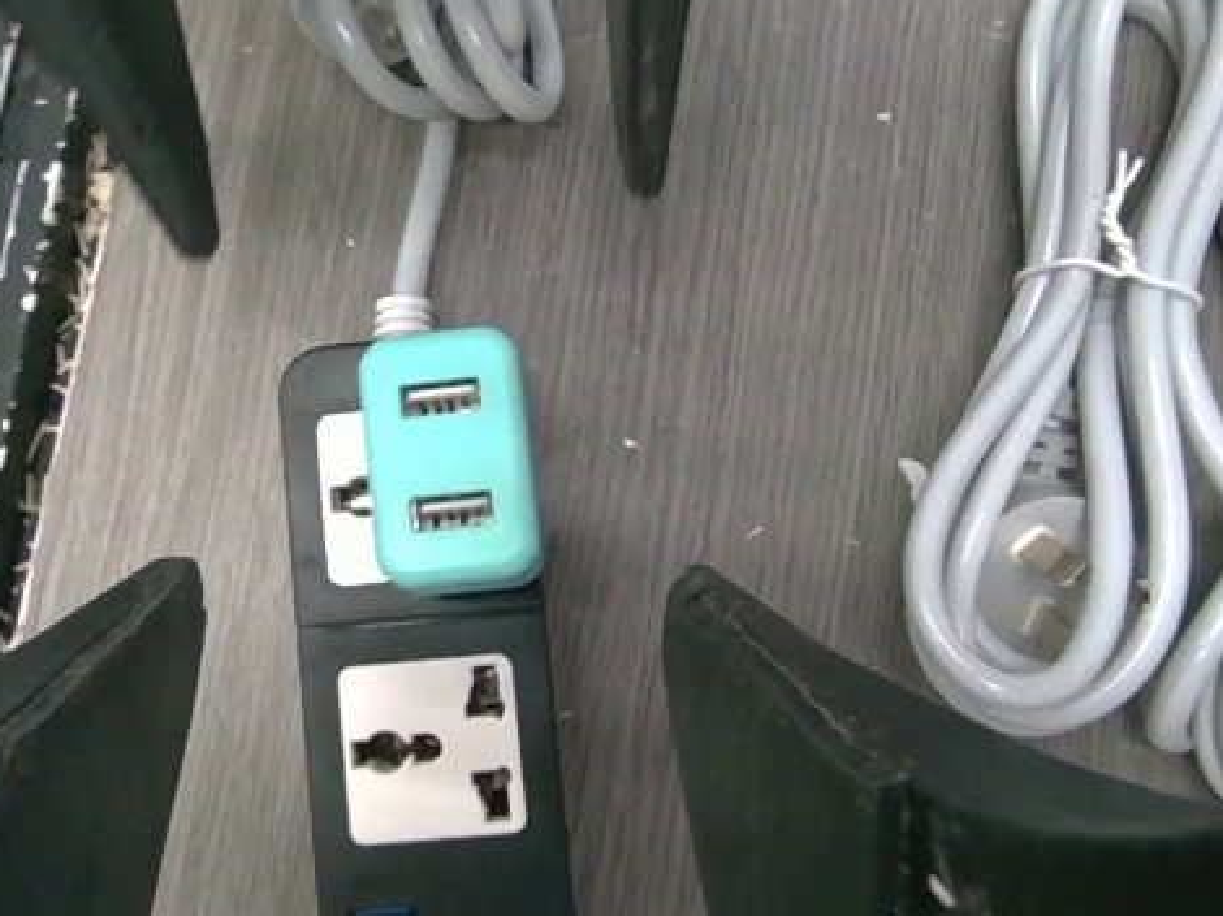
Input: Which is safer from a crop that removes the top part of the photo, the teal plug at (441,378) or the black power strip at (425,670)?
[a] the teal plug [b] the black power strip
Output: b
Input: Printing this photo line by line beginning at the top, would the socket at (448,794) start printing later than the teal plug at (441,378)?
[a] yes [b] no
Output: a
